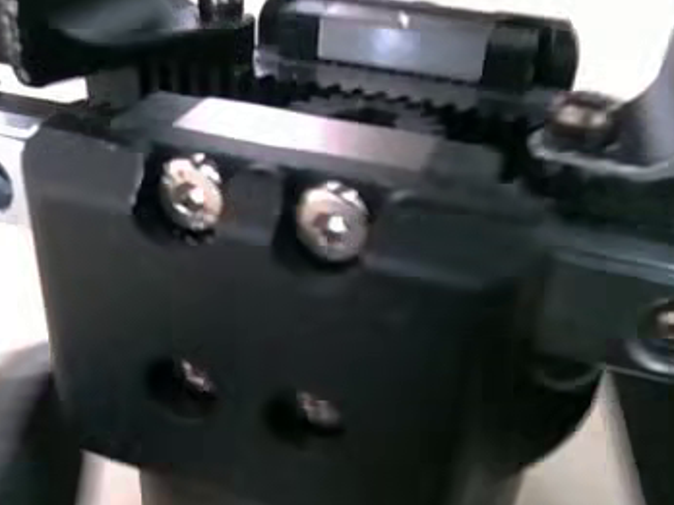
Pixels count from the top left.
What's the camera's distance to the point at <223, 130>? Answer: Somewhere near 61 mm.
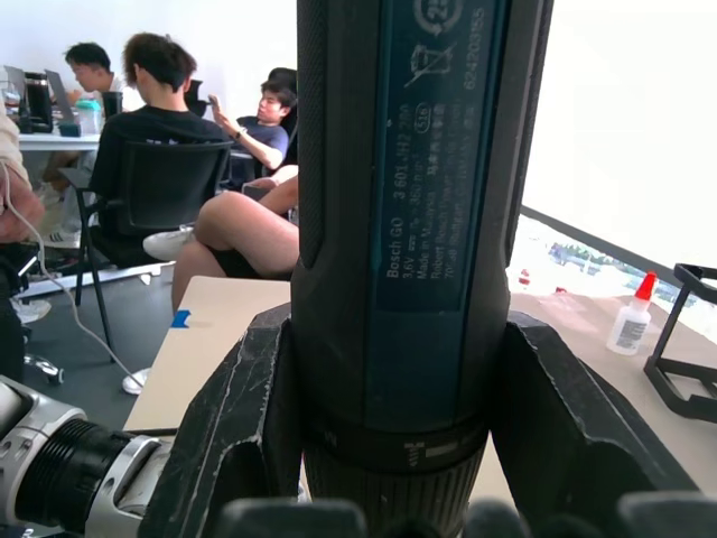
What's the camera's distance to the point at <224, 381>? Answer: Somewhere near 64 mm.
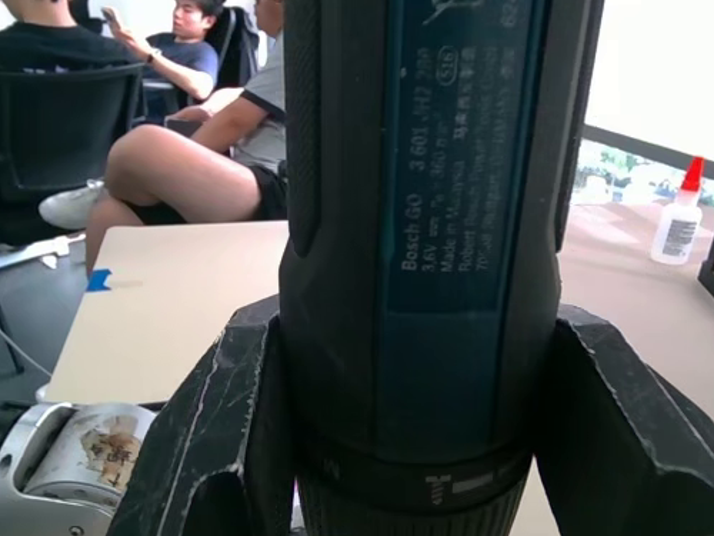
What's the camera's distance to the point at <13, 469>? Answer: Somewhere near 226 mm.
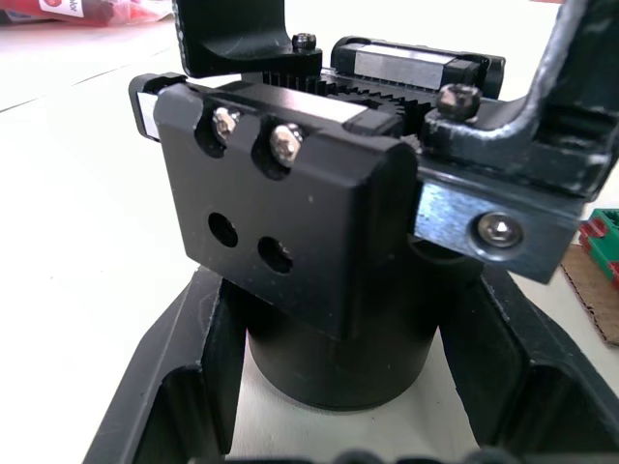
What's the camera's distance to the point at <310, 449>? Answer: Somewhere near 85 mm.
